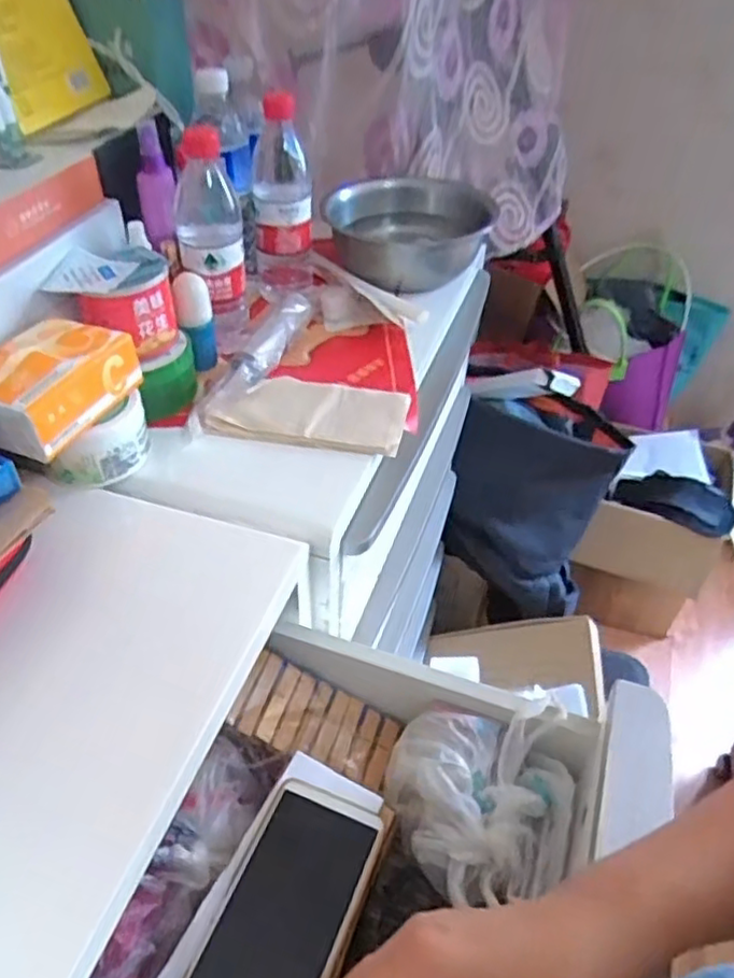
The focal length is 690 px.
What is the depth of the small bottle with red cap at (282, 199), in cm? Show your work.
Edge pixels: (282, 90), (282, 284)
Actual span ≈ 20.9 cm
Span in the image = 284 − 90 = 194 px
Distance = focal length × actual span / span in the image = 690 × 20.9 / 194 = 74.3 cm
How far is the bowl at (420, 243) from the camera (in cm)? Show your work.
Edge pixels: (321, 213), (497, 213)
Actual span ≈ 21.1 cm
Span in the image = 497 − 321 = 176 px
Distance = focal length × actual span / span in the image = 690 × 21.1 / 176 = 82.7 cm
